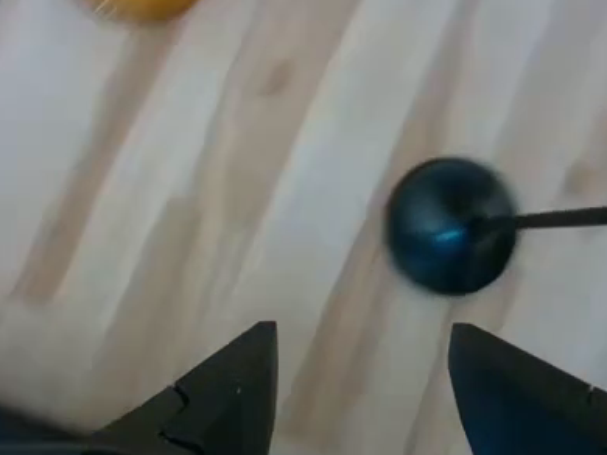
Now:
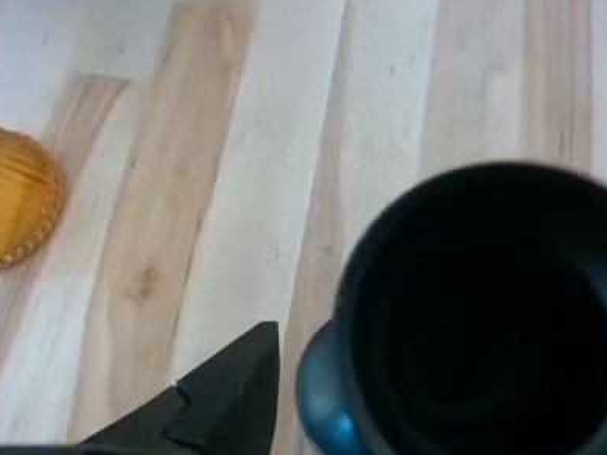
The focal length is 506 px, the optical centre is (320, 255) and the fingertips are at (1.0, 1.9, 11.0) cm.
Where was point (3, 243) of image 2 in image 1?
out of view
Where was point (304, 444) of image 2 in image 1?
[380, 254]
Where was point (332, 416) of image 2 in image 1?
[436, 230]
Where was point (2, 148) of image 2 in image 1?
out of view
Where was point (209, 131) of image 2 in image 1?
out of view
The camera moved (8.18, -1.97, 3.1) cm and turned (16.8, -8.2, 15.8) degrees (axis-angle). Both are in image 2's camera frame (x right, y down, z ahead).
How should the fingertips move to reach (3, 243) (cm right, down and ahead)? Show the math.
Match in image 1: out of view, so can't triangulate
Depth by eye ≈ 22.0 cm
Right of the camera = (x − centre x) × depth ÷ focal length = (3 − 320) × 22.0 ÷ 506 = -13.8 cm
Down from the camera = (y − centre y) × depth ÷ focal length = (243 − 255) × 22.0 ÷ 506 = -0.5 cm
Offset = (right, down, depth) − fingertips = (-13.8, -0.5, 22.0) − (1.0, 1.9, 11.0) = (-14.8, -2.4, 11.0) cm
Would the fingertips close on that exact spot? no
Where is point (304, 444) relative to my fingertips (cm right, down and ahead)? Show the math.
Match in image 1: (380, 254)
Lens distortion: small
Without the rotation = (380, 254) rotated by (-16.8, 8.2, -15.8) degrees = (477, 379)
Parallax in x = 477 − 304 = 173 px
Pixels from centre = 477 − 320 = 157 px
Depth = (focal length × move right − pixels from centre × move ahead) ÷ parallax = (506 × 8.18 − 157 × 3.1) ÷ 173 = (4139.08 − 486.7) ÷ 173 = 3652.38 ÷ 173 = 21.1 cm
Right of the camera = (x − centre x) × depth ÷ focal length = (304 − 320) × 21.1 ÷ 506 = -0.7 cm
Down from the camera = (y − centre y) × depth ÷ focal length = (444 − 255) × 21.1 ÷ 506 = 7.9 cm
Offset = (right, down, depth) − fingertips = (-0.7, 7.9, 21.1) − (1.0, 1.9, 11.0) = (-1.7, 6.0, 10.1) cm
Would the fingertips close on that exact spot? no
